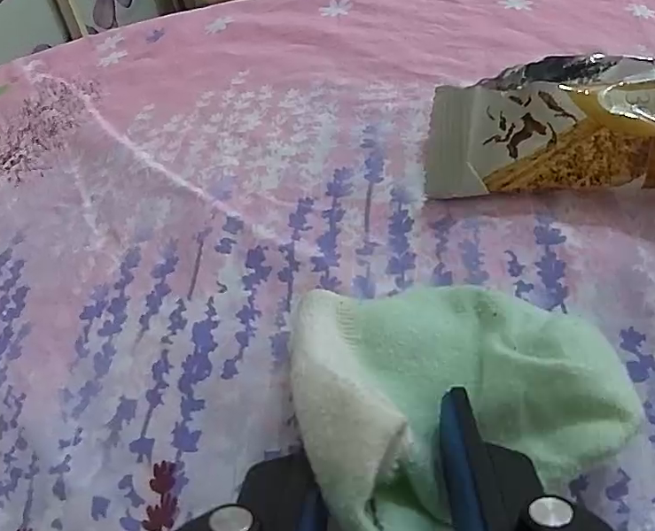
The picture puts the point at (x=358, y=245) at a depth of 174 mm.
Out of the pink flowered desk cloth located at (x=37, y=329) and the point at (x=384, y=473), closest to the camera is the point at (x=384, y=473).
The distance from the camera to the soft light-green sock located at (x=464, y=381) is 120 mm.
